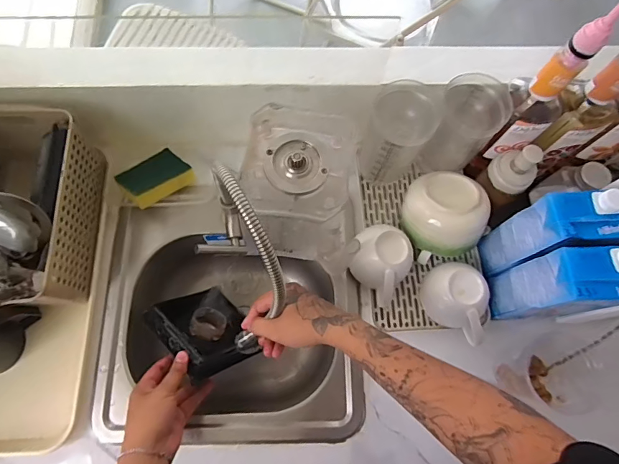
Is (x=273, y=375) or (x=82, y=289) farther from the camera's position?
(x=273, y=375)

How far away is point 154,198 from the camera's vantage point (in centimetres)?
63.2

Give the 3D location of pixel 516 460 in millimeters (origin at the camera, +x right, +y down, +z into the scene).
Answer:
(181, 199, 381)

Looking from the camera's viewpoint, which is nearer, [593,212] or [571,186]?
[593,212]

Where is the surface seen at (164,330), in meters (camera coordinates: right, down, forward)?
(-0.199, 0.135, 0.582)

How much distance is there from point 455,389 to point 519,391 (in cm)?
23.7

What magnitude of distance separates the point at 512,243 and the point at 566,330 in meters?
0.143

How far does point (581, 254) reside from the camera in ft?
1.522

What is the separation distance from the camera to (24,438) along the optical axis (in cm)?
57.7

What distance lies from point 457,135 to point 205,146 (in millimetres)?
382

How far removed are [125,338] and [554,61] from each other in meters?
0.666

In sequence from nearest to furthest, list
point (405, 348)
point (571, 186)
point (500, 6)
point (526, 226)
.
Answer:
1. point (405, 348)
2. point (526, 226)
3. point (571, 186)
4. point (500, 6)

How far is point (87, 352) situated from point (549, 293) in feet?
1.994

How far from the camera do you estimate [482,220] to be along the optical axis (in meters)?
0.582

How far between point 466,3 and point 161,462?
222.4cm

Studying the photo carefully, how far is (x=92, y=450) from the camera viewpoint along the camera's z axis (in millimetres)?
571

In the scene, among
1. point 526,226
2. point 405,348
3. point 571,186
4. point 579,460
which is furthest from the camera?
point 571,186

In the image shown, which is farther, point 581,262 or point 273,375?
point 273,375

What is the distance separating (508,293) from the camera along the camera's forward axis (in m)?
0.581

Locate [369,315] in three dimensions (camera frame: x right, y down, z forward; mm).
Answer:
(88, 123, 628)

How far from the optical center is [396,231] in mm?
595

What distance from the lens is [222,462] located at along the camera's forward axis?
572 mm

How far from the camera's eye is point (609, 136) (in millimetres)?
592
